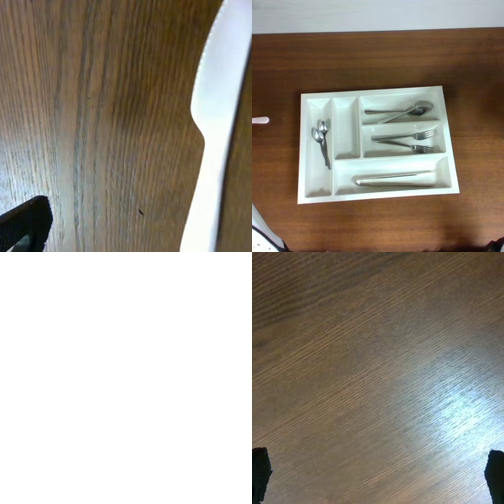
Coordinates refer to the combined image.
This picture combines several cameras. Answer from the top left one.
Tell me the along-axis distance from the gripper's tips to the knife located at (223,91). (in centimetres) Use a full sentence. The gripper's remaining advance to be level with the knife located at (223,91) is 4.0 centimetres.
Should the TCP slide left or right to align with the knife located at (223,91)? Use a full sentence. The knife located at (223,91) is positioned to the gripper's right.
